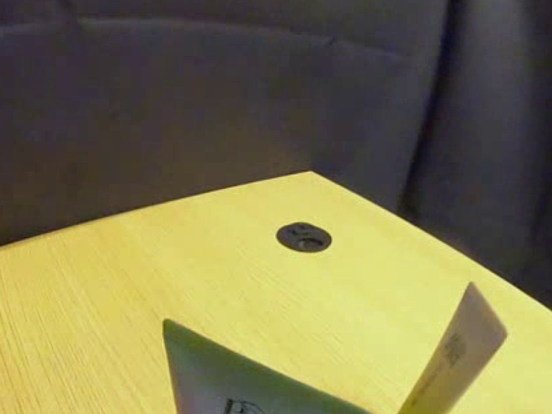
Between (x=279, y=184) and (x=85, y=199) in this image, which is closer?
(x=85, y=199)

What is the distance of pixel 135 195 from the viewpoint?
399mm

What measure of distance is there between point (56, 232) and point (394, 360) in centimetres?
32.5

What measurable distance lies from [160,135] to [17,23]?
179mm

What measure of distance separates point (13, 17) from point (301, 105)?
1.076 feet

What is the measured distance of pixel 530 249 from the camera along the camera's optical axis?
64.3cm

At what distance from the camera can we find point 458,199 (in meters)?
0.70

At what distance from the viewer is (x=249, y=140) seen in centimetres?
46.5

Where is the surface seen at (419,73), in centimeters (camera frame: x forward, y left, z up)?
(61.5, -22.5, 24.3)

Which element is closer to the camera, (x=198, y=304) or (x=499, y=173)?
(x=198, y=304)

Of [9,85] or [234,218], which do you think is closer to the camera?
[9,85]

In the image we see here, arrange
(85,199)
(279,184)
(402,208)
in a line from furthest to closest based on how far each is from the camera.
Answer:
(402,208)
(279,184)
(85,199)

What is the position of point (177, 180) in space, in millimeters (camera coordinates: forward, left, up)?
(428, 99, 33)

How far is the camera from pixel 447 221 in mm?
726

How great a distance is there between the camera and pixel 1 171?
0.957 ft

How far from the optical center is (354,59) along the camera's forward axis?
507mm

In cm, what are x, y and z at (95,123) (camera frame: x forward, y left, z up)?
(32.9, 14.7, 8.5)

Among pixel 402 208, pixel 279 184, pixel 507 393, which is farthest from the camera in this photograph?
pixel 402 208

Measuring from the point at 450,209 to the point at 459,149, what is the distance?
0.12 meters

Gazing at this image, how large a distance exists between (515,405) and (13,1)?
19.16 inches

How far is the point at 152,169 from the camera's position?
0.40 meters

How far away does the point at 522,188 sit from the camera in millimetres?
630

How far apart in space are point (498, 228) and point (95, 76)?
656 millimetres
